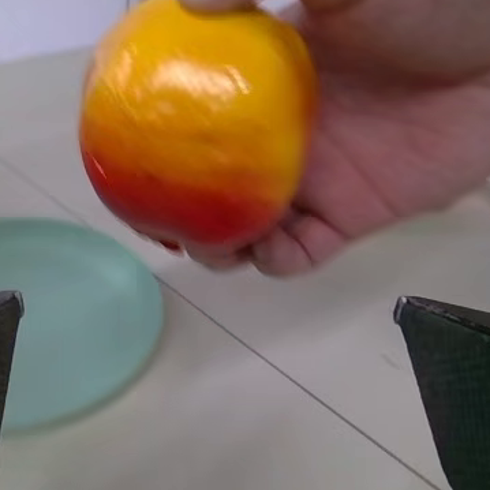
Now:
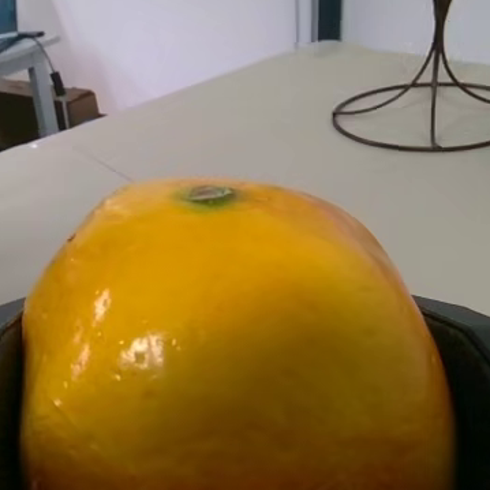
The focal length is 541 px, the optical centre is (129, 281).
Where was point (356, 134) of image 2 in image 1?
hidden
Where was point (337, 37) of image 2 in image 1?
hidden
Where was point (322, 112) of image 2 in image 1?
hidden
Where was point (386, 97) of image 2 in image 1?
hidden
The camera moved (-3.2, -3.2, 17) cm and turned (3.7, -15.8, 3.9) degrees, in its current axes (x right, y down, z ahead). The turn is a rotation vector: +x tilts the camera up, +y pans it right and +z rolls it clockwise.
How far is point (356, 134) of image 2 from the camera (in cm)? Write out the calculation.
In image 1: hidden, so can't triangulate
Depth by eye: about 47.8 cm
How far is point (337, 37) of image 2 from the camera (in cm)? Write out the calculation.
In image 1: hidden, so can't triangulate
Depth by eye: about 85.4 cm
